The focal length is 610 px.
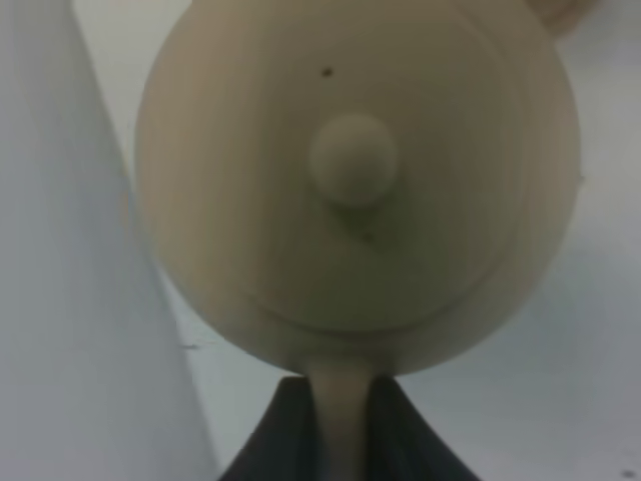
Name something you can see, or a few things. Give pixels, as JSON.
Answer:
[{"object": "teapot", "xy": [301, 200]}]

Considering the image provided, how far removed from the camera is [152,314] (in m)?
0.285

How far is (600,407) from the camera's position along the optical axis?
0.669 feet

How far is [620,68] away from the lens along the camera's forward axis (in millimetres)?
165

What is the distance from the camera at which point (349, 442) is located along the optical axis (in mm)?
102

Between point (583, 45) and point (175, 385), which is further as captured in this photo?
point (175, 385)

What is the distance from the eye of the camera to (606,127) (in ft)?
0.566

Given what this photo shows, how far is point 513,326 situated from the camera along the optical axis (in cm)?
21.1

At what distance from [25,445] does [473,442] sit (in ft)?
0.643

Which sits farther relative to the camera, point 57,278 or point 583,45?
point 57,278

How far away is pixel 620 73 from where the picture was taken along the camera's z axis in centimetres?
16.6

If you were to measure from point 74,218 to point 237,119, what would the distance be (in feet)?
0.672

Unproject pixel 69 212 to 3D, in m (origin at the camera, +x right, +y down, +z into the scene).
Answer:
(-0.114, -0.011, 0.280)

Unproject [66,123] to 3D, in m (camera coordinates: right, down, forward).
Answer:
(-0.114, -0.051, 0.276)

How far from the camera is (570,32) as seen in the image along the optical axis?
0.545 feet

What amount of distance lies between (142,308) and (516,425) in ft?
0.557

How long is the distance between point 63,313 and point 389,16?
0.234m

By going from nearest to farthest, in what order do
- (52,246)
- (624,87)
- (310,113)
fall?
(310,113), (624,87), (52,246)
